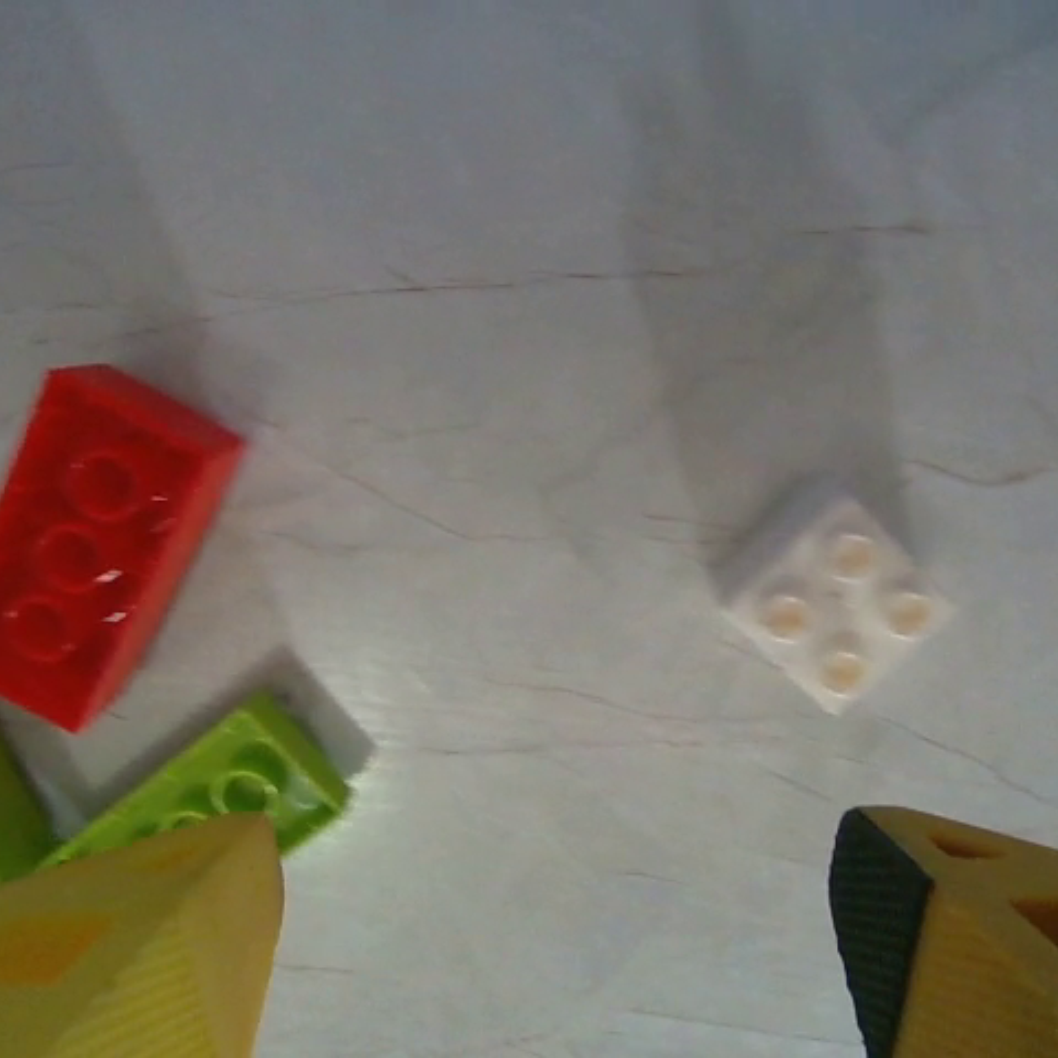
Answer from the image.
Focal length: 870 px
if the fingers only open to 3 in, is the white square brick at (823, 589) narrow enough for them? Yes.
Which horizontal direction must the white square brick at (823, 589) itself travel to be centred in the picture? Left.
